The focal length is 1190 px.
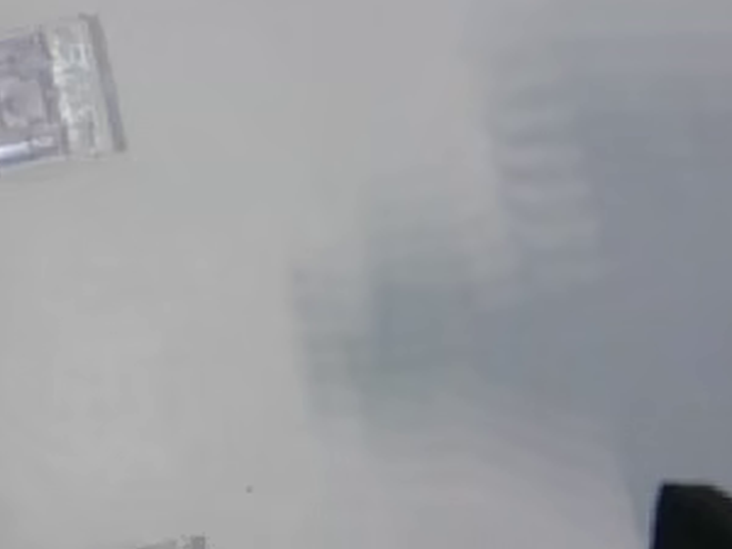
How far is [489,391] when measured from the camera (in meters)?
0.332

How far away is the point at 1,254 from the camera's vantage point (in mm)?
329

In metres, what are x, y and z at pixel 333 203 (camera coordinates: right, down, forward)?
(-0.009, -0.020, 0.332)

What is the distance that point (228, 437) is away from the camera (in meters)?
0.330

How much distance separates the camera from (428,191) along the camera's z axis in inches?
13.08

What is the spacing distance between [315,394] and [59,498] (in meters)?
0.078

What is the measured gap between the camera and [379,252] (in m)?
0.332

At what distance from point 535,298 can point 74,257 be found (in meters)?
0.129

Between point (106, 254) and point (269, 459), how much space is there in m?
0.073

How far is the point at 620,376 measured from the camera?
0.334 meters

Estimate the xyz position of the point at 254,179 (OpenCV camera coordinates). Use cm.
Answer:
(-3.1, -2.6, 33.1)

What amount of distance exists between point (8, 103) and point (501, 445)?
0.548ft

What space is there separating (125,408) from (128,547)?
39 millimetres

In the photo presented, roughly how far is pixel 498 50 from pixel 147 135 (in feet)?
0.328

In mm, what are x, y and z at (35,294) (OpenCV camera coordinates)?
(-93, 5, 329)

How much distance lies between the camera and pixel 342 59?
1.089 feet

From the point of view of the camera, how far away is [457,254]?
332mm

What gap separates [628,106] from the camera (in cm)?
33.4
